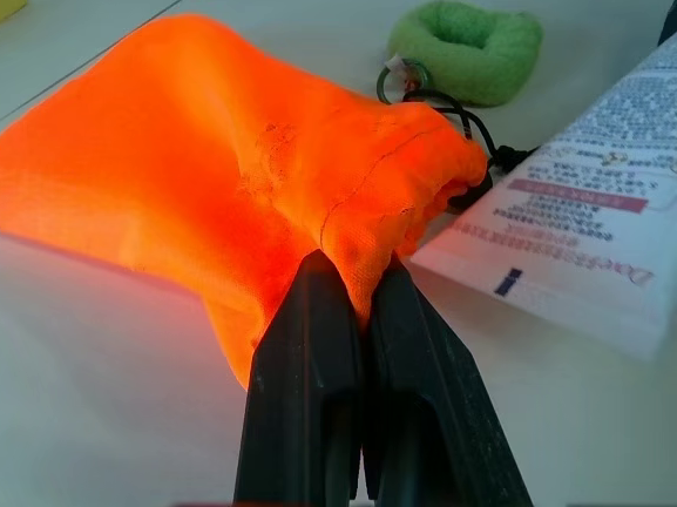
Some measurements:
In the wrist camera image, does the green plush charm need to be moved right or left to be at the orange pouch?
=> left
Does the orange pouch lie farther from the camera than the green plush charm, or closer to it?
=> closer
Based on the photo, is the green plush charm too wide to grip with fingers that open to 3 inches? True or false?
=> false
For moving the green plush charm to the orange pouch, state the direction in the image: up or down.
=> down
